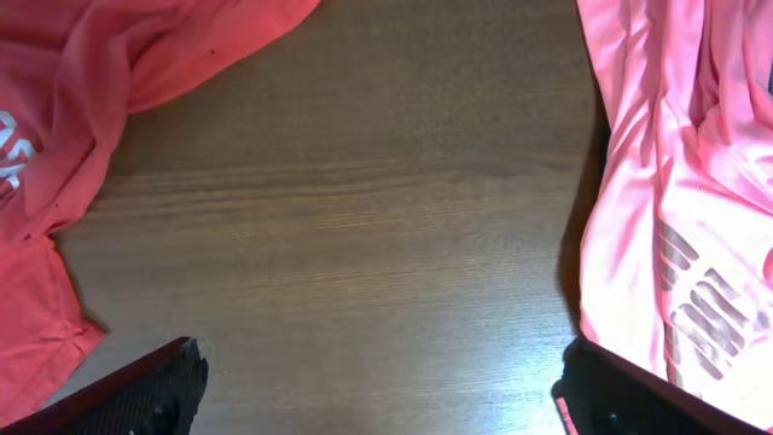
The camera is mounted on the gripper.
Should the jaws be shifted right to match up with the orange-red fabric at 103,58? No.
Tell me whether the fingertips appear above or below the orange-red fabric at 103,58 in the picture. Below.
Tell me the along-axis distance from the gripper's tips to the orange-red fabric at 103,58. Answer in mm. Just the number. 288
